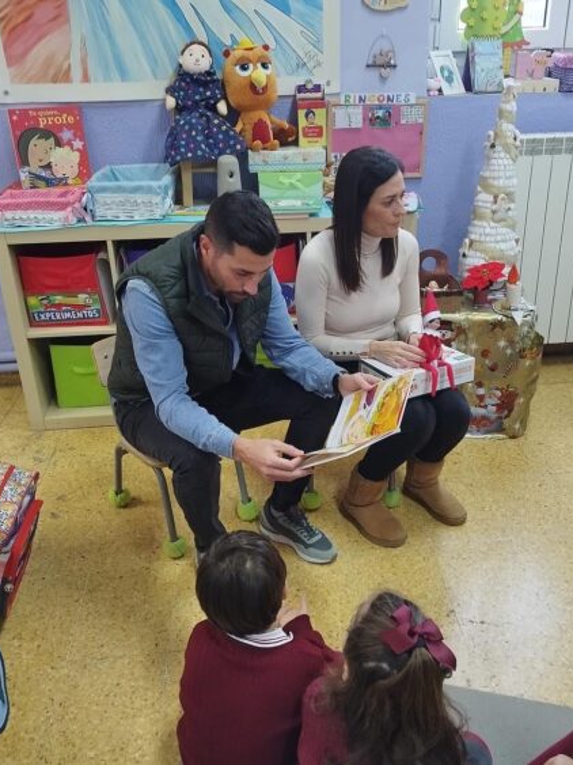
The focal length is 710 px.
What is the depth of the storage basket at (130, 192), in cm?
234.6
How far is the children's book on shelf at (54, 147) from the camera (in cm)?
249.8
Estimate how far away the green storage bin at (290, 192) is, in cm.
247.9
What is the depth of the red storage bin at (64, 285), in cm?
250.0
